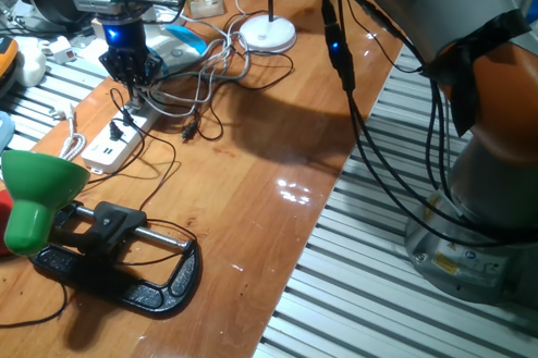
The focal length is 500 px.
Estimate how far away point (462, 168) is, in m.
0.694
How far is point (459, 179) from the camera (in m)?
0.693
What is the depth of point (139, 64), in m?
0.974
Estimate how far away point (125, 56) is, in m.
0.971
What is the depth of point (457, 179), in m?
0.694
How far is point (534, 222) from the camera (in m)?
0.660
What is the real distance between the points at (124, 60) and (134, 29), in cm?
7.8
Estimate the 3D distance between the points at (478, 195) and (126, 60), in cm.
67.4
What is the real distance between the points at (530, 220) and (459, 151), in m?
0.128
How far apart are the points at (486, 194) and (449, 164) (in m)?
0.071
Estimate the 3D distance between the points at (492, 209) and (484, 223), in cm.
2.5
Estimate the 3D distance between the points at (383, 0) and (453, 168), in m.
0.267
